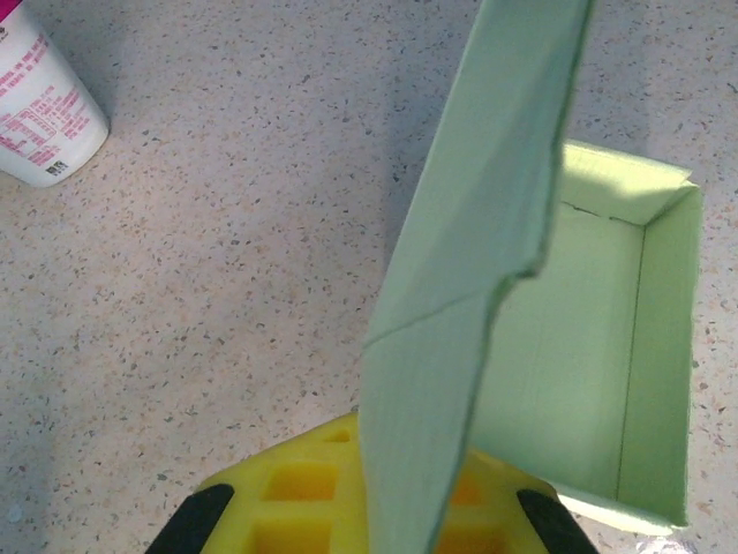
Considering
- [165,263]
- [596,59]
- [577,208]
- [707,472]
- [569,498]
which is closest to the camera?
[569,498]

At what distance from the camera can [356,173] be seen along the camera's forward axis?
262 millimetres

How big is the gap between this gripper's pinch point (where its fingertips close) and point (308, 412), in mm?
131

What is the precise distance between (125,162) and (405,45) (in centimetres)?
19.5

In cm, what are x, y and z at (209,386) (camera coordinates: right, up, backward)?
(-8.1, -5.5, -22.6)

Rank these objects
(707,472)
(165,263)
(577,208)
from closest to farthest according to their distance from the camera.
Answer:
(707,472) < (577,208) < (165,263)

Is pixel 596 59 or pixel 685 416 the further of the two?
pixel 596 59

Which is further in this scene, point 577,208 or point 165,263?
point 165,263

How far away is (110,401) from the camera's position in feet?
0.747

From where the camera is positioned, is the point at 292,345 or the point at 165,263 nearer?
the point at 292,345

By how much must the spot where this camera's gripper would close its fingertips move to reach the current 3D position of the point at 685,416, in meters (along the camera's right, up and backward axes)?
(0.118, -0.018, -0.074)

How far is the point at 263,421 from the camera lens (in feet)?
0.712

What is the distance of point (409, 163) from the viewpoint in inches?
10.27

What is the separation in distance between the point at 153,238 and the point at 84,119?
8.4cm

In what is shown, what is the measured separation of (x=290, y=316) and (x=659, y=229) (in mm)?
188

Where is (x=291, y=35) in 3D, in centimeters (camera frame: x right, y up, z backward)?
(-5.3, 16.5, -30.6)

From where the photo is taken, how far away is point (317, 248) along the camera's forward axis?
247 mm

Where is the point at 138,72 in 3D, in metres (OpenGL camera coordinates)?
(-0.159, 0.141, -0.307)

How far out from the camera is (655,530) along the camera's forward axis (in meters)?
0.157

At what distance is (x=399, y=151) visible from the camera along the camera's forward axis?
0.264 m

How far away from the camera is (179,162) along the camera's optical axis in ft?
0.908

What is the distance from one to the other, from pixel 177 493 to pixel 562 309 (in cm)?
20.2

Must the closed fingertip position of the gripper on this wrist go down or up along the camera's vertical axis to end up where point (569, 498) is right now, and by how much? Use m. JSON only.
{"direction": "down", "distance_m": 0.045}

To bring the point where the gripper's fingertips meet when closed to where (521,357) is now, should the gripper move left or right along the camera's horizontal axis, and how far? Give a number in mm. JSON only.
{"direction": "right", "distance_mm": 69}

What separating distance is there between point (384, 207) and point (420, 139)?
50 millimetres

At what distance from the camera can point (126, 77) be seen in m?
0.306

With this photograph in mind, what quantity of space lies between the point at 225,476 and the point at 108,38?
36.6 centimetres
